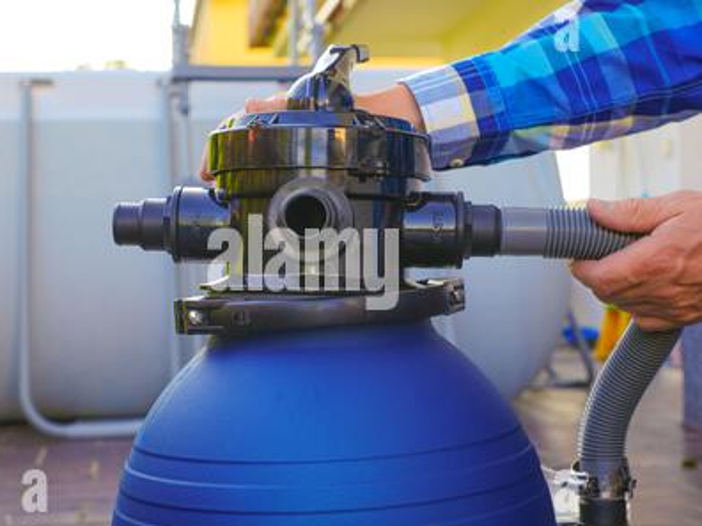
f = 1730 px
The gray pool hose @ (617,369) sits 54.3 in from the camera.
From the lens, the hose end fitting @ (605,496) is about 54.6 in away.
